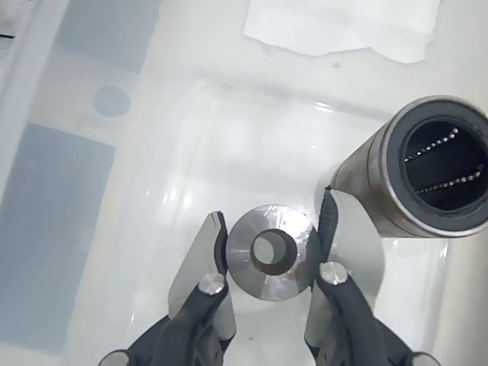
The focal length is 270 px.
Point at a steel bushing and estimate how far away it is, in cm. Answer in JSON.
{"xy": [246, 265], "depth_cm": 10.6}
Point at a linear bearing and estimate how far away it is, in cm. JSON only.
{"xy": [365, 190], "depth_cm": 10.7}
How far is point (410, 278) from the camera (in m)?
0.161
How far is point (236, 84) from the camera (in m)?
0.165
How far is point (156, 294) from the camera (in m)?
0.152
